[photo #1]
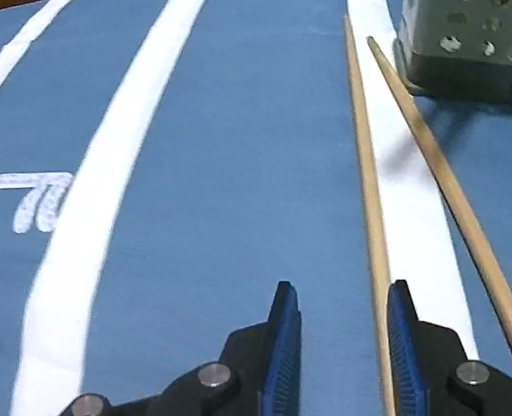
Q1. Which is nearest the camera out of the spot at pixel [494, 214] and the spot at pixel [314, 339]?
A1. It's the spot at pixel [314, 339].

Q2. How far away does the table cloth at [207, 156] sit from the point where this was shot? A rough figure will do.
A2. 18 centimetres.

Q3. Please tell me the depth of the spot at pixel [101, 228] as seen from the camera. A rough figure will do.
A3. It's roughly 16 centimetres from the lens.

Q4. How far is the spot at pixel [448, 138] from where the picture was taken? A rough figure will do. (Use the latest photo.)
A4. Depth: 18 centimetres.

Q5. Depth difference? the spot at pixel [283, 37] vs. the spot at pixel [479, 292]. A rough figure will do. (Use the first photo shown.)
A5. Roughly 11 centimetres.

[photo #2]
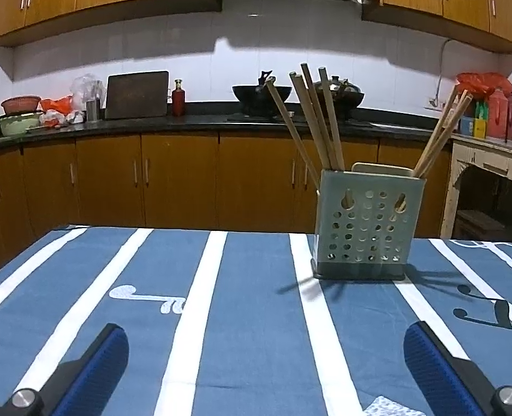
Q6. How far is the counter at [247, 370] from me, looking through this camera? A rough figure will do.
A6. About 26 centimetres from the camera.

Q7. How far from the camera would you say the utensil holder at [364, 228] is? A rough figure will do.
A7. It's roughly 41 centimetres from the lens.

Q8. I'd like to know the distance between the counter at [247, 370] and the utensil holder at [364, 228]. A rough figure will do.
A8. Around 23 centimetres, point to point.

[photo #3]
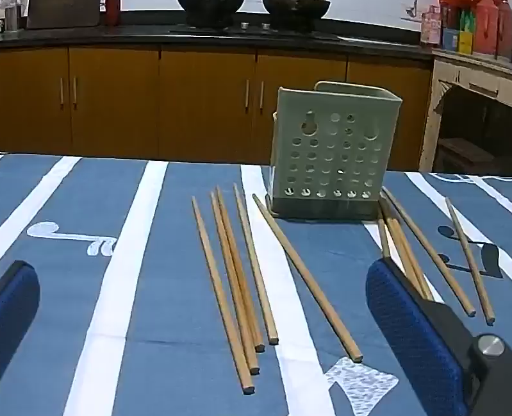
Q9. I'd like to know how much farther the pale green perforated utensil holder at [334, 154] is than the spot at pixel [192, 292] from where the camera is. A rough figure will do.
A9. It's 10 centimetres deeper.

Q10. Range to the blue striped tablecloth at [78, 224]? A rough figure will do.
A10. Estimated at 38 centimetres.

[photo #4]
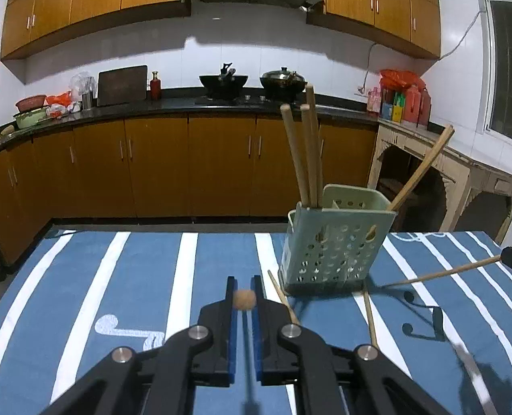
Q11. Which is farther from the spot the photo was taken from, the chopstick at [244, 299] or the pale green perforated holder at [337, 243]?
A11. The pale green perforated holder is farther.

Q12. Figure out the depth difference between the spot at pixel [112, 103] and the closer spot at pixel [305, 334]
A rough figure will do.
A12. It's 149 centimetres deeper.

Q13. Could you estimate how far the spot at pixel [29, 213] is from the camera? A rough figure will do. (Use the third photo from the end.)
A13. Approximately 165 centimetres.

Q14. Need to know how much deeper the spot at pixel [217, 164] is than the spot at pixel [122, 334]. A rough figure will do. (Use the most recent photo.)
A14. Roughly 119 centimetres.

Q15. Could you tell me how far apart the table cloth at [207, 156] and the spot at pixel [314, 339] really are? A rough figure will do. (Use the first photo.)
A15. ~9 centimetres

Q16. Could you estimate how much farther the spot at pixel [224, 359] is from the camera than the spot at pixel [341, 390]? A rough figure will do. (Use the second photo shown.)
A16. By about 4 centimetres.

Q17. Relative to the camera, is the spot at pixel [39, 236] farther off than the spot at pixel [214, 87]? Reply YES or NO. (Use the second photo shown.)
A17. NO

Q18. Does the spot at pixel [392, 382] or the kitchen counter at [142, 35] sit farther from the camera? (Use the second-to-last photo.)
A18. That's the kitchen counter at [142, 35].

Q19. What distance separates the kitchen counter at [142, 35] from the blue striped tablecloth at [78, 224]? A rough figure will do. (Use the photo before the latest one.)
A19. Looks like 124 centimetres.

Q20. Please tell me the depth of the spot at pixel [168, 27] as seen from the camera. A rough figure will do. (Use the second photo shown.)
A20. That's 189 centimetres.

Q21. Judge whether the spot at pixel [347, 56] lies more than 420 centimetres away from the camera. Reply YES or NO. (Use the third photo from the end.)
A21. NO

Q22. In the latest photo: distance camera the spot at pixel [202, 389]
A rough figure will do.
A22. It's 20 centimetres away.

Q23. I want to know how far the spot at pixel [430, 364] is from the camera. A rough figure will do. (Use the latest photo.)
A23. Estimated at 22 centimetres.

